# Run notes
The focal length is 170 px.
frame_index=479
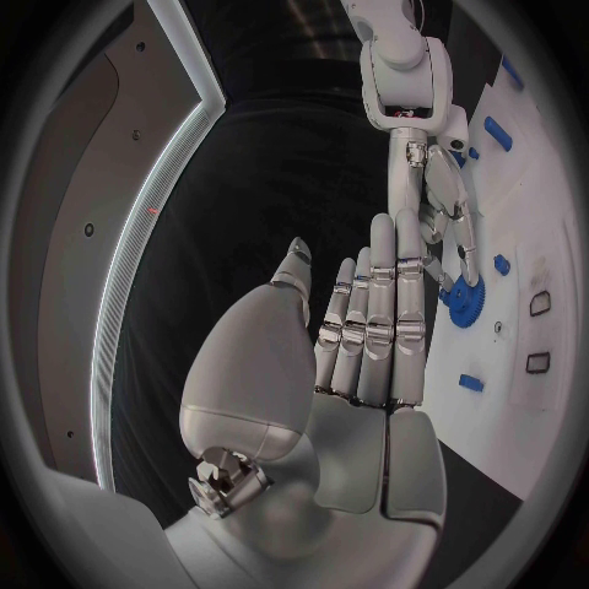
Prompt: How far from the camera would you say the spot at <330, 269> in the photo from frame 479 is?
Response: The spot at <330, 269> in the photo from frame 479 is at a depth of 23.1 in.

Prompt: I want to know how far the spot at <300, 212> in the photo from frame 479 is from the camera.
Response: The spot at <300, 212> in the photo from frame 479 lies at roughly 25.3 in from the camera.

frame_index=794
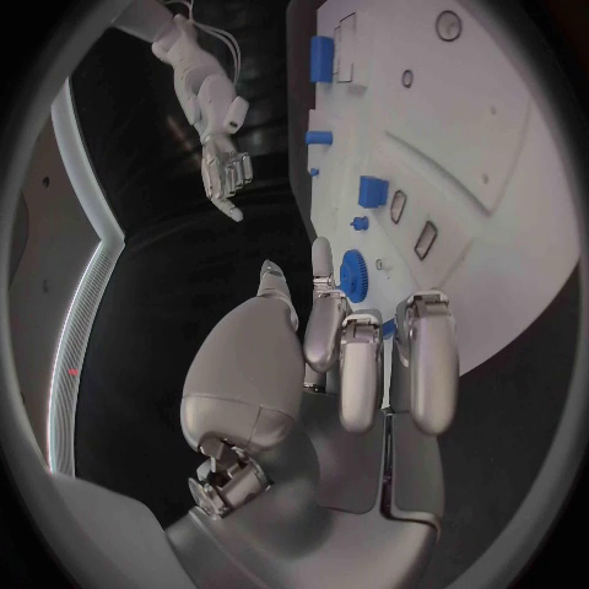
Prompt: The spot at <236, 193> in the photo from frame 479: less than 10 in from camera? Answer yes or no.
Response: no

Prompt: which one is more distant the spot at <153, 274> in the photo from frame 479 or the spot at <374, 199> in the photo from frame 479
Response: Of the spot at <153, 274> in the photo from frame 479 and the spot at <374, 199> in the photo from frame 479, the one with the larger depth is the spot at <153, 274> in the photo from frame 479.

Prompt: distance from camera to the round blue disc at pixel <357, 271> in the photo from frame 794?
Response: The depth of the round blue disc at pixel <357, 271> in the photo from frame 794 is 7.2 in.

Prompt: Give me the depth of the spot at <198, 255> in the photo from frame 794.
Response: The distance from the camera to the spot at <198, 255> in the photo from frame 794 is 30.5 in.

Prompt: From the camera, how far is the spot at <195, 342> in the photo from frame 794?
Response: The spot at <195, 342> in the photo from frame 794 has a depth from the camera of 22.8 in.

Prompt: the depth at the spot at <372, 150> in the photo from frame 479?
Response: The distance between the lens and the spot at <372, 150> in the photo from frame 479 is 24.4 in.

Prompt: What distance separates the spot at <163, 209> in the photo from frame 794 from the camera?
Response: The distance between the camera and the spot at <163, 209> in the photo from frame 794 comes out to 34.3 in.

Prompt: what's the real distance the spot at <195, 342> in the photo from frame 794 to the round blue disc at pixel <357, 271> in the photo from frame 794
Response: A straight line from the spot at <195, 342> in the photo from frame 794 to the round blue disc at pixel <357, 271> in the photo from frame 794 would be 24.8 in long.

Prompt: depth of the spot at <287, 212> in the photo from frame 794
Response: The spot at <287, 212> in the photo from frame 794 lies at roughly 35.7 in from the camera.

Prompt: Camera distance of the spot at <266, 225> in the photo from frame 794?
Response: From the lens, the spot at <266, 225> in the photo from frame 794 is about 34.7 in away.

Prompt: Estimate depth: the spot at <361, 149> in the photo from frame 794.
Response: The range from the camera to the spot at <361, 149> in the photo from frame 794 is 5.4 in.

